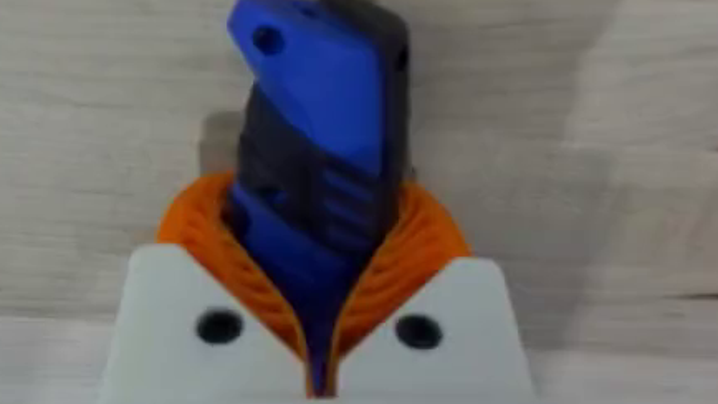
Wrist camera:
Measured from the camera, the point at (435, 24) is 18 cm away.
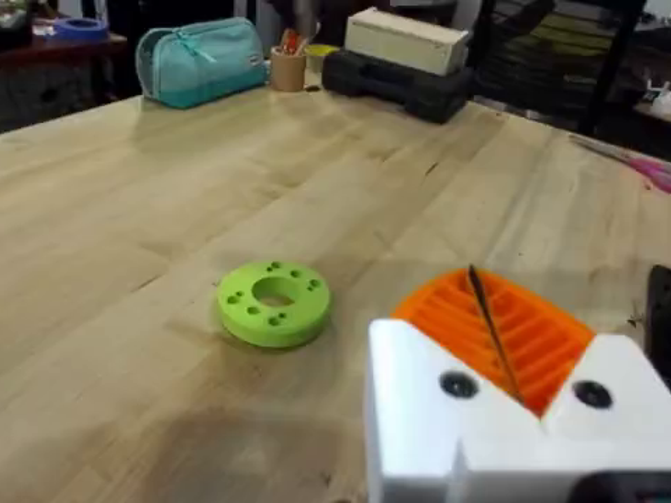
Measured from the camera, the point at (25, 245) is 45 cm away.
